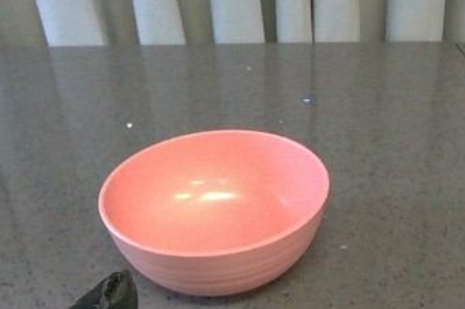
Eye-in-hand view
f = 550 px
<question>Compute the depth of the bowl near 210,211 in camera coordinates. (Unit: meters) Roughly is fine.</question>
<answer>0.39 m</answer>
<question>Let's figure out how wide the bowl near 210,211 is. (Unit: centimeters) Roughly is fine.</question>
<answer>12 cm</answer>
